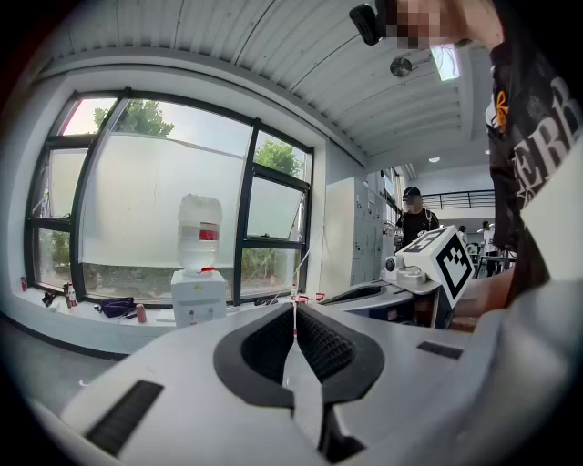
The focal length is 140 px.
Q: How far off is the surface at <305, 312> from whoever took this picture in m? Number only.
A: 0.10
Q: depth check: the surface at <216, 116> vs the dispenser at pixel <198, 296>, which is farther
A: surface at <216, 116>
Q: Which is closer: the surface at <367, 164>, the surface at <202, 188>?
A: surface at <202, 188>
